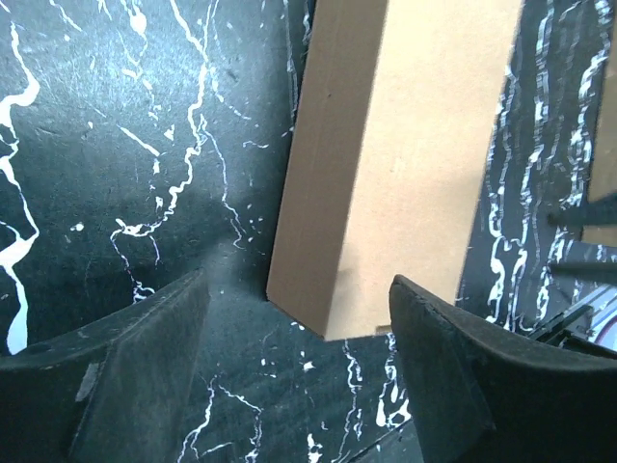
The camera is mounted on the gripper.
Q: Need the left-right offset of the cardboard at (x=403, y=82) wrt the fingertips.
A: Right: 4.4 cm
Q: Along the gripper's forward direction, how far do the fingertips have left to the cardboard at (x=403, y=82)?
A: ~6.7 cm
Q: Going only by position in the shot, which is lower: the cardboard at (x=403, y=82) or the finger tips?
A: The finger tips
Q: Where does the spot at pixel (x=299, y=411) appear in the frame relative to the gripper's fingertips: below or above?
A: Below
